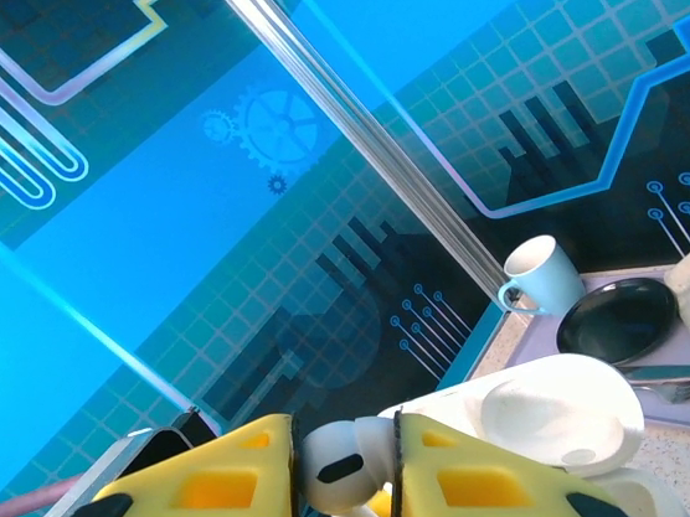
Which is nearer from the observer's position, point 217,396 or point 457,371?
point 217,396

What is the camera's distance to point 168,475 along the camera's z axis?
68mm

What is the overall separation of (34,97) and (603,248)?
0.807 m

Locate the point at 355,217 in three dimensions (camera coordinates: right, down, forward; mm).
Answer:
(17, -68, 811)

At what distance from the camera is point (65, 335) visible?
1.972ft

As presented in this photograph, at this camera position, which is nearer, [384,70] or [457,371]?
[384,70]

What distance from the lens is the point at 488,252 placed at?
2.896ft

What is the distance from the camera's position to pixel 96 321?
0.619 m

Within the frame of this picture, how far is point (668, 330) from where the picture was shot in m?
0.558

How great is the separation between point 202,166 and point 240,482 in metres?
0.687

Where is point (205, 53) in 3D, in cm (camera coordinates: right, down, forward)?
(-21.0, -30.9, 72.9)

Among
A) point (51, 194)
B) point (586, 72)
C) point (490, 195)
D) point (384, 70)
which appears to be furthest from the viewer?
point (490, 195)

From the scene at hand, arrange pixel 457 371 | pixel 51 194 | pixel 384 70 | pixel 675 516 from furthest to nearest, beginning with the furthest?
pixel 457 371, pixel 384 70, pixel 51 194, pixel 675 516

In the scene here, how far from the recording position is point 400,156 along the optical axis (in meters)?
0.829

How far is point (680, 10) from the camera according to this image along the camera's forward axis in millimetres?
449

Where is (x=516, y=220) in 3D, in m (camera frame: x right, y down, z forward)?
(0.276, -0.062, 0.782)

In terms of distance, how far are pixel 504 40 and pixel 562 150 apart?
0.162m

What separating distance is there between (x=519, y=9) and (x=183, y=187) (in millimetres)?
484

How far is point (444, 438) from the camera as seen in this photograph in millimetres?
79

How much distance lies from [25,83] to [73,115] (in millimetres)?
66

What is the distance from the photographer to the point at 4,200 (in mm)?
588

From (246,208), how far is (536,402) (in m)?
0.671

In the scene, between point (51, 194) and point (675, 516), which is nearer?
point (675, 516)
